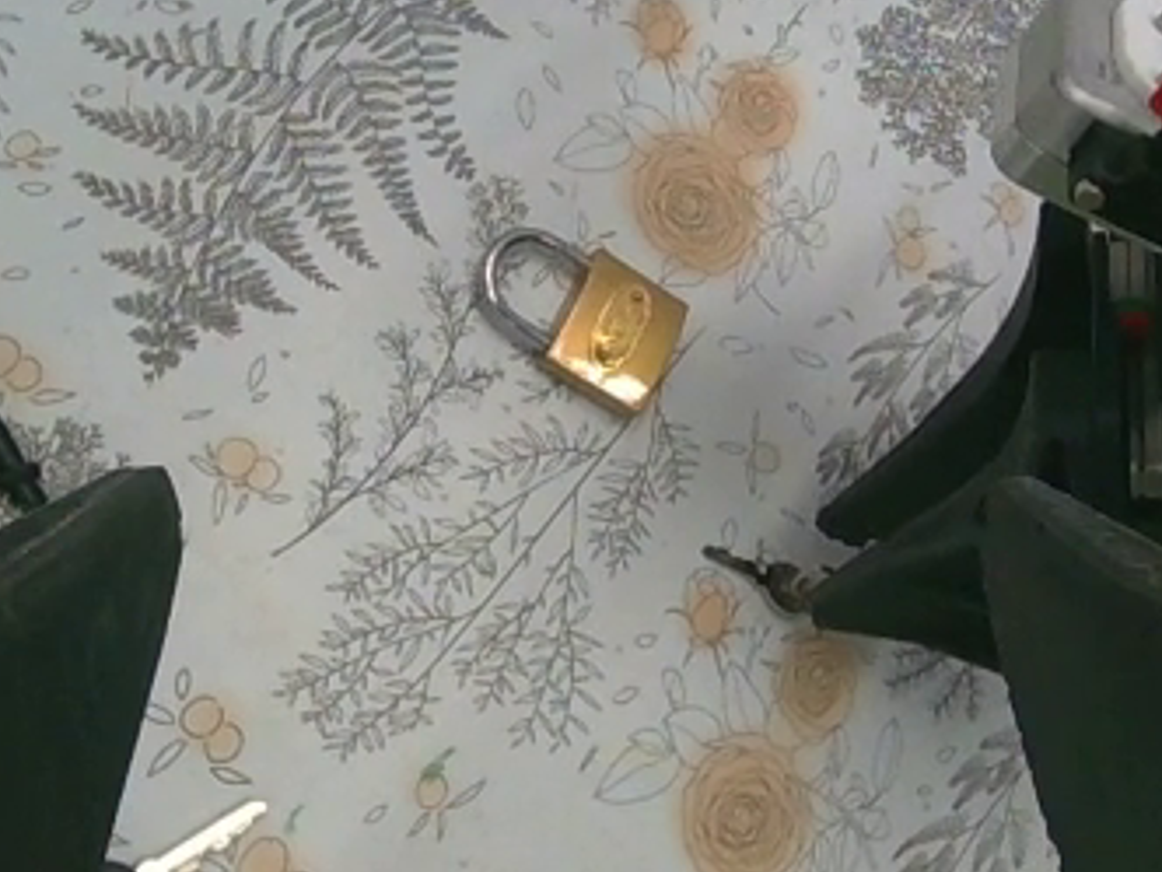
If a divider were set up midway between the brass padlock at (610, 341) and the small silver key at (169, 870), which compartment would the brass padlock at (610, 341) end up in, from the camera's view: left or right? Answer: Right
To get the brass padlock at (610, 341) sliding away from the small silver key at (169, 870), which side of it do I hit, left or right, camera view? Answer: Left
